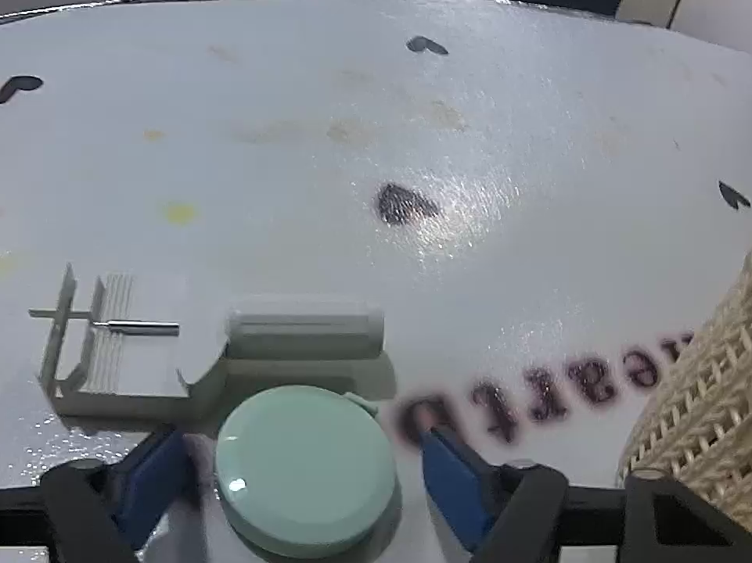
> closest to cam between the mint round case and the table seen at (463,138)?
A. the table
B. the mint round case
B.
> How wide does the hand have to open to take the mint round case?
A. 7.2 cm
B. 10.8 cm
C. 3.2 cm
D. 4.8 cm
D.
